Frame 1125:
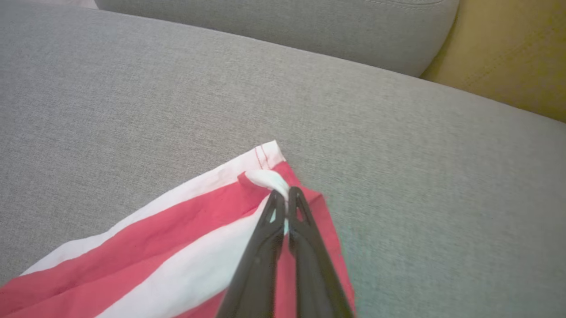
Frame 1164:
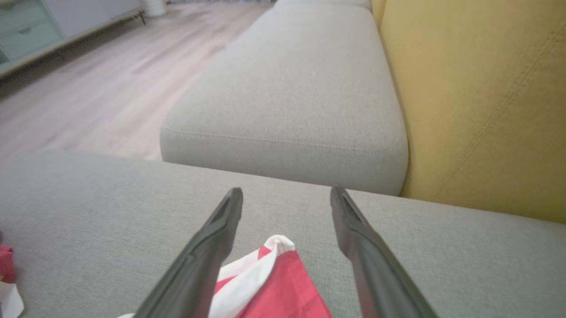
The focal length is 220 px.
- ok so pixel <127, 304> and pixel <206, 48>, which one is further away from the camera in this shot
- Pixel <206, 48>.
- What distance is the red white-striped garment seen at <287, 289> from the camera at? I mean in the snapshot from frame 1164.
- 19.6 cm.
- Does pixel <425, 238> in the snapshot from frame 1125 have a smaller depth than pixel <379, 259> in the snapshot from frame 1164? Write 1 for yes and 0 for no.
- 0
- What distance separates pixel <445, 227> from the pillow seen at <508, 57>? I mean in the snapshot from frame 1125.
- 25.7 cm.
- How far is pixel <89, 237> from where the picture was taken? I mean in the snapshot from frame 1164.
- 25.2 cm.
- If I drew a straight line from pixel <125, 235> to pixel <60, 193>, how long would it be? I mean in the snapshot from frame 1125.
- 7.5 cm.
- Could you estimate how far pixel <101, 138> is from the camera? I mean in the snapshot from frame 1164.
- 102.1 cm.
